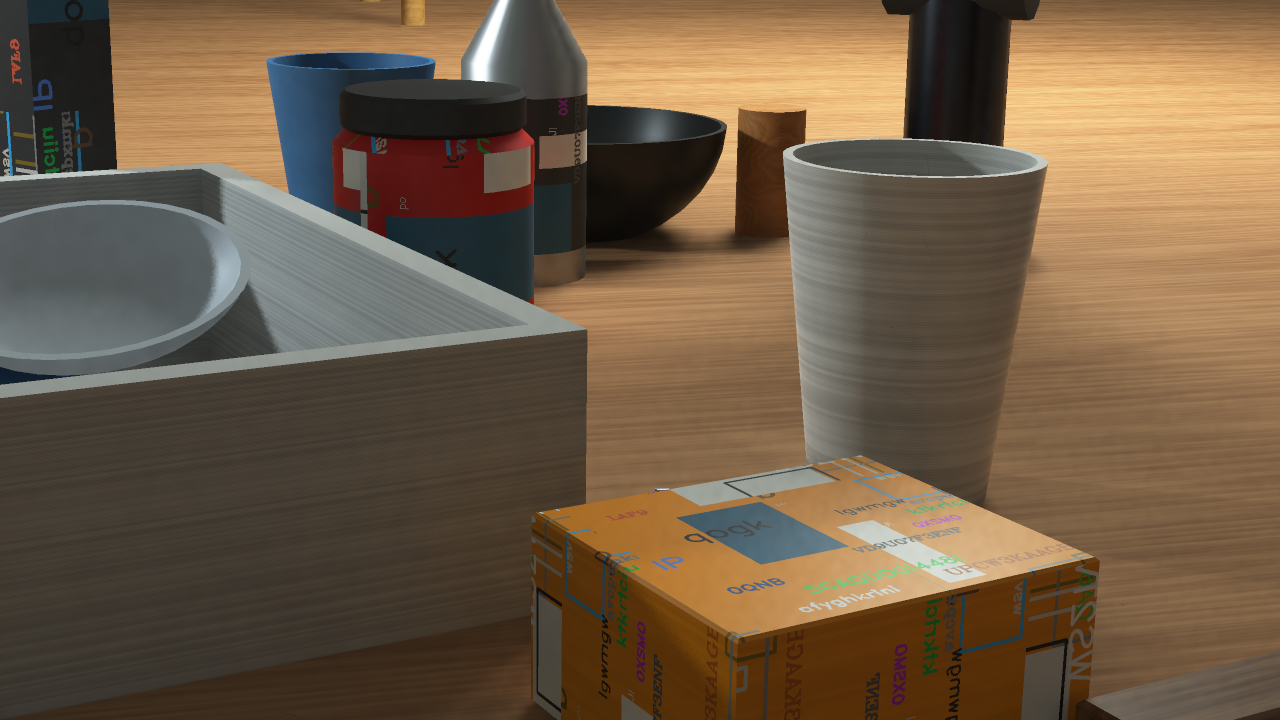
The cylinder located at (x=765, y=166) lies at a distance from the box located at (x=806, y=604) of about 63.1 cm.
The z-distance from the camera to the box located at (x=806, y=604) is 38.3 cm.
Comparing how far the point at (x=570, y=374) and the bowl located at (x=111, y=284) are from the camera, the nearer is the point at (x=570, y=374).
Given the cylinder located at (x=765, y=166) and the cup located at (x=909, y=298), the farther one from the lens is the cylinder.
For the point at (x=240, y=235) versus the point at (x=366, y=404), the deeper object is the point at (x=240, y=235).
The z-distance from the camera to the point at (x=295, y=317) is 64.7 cm.
